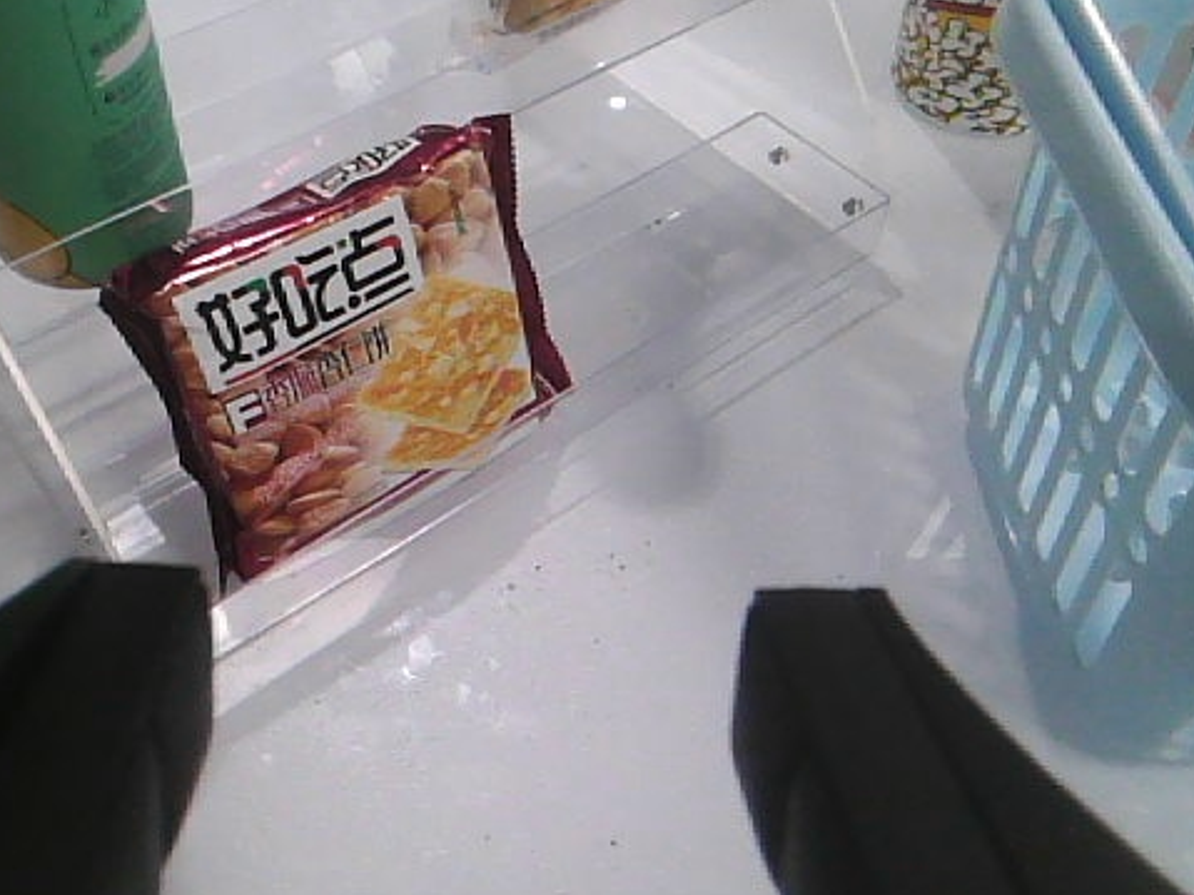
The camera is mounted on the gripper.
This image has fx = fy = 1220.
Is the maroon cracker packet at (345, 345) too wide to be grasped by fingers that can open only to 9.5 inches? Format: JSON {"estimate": false}
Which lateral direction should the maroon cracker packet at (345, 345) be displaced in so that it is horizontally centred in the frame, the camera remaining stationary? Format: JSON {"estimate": "right"}
